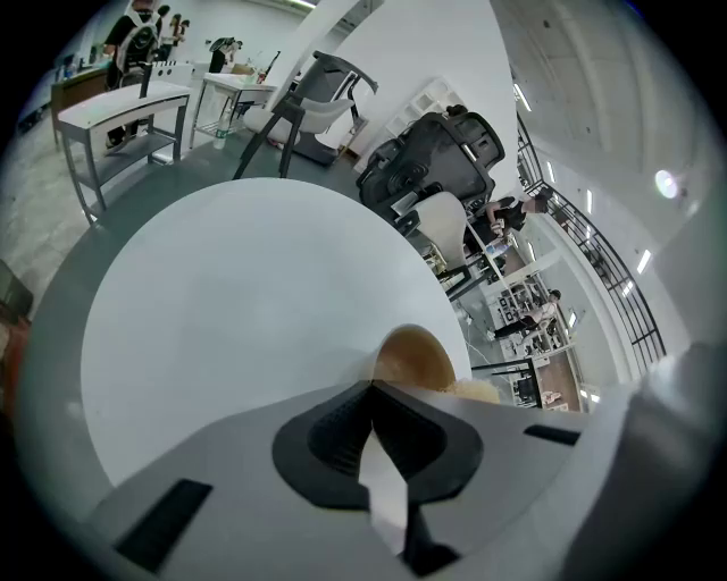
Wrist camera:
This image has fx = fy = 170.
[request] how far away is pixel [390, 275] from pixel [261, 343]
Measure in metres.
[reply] Around 0.196 metres, point to point.
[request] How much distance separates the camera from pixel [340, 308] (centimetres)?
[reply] I'd say 18.2 centimetres.
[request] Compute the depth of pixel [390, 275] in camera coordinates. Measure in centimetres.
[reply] Roughly 26.1 centimetres.
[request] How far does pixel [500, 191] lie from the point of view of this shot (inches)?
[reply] That's 108.2 inches.
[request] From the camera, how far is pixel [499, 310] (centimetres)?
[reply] Close to 368.4 centimetres.
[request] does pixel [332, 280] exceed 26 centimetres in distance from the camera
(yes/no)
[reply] no
